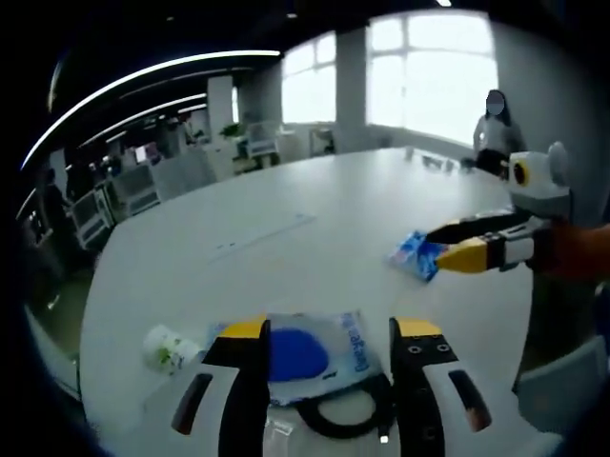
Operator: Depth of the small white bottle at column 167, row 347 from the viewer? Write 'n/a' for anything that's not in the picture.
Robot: about 16.1 centimetres
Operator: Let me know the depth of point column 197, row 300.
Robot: about 30.1 centimetres
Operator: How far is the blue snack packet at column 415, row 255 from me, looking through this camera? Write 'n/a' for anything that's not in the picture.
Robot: about 34.8 centimetres
